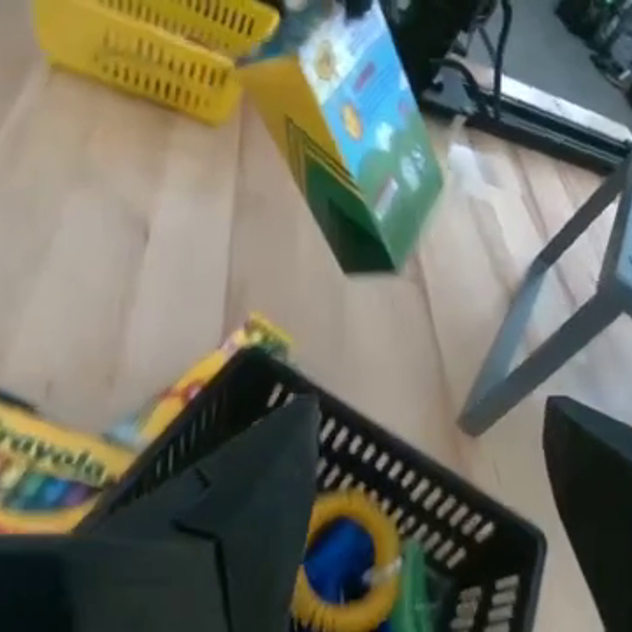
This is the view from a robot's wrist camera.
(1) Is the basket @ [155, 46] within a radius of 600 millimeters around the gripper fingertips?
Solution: Yep.
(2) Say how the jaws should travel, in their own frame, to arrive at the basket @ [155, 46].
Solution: Left by 166 millimeters, up by 94 millimeters and forward by 322 millimeters.
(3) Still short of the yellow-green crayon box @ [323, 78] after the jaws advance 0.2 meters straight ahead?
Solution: Nope.
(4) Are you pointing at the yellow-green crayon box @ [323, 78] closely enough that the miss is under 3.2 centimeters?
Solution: Nope.
